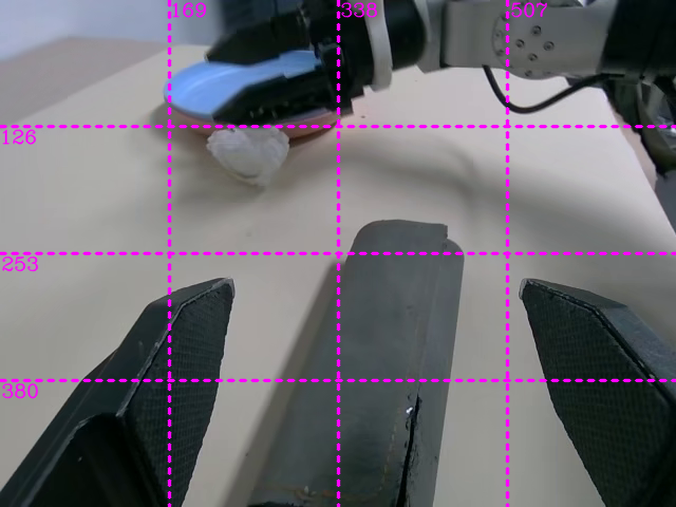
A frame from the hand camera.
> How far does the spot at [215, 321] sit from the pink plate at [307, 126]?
roughly 310 mm
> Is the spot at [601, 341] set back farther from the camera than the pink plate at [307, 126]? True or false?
false
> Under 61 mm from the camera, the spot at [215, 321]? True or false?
false
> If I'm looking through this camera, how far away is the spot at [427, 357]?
roughly 167 mm
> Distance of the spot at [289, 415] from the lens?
roughly 154 mm
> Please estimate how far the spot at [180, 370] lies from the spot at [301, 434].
roughly 85 mm
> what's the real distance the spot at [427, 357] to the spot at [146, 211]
roughly 234 mm
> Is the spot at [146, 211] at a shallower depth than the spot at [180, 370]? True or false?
false
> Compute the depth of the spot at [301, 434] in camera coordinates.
roughly 144 mm
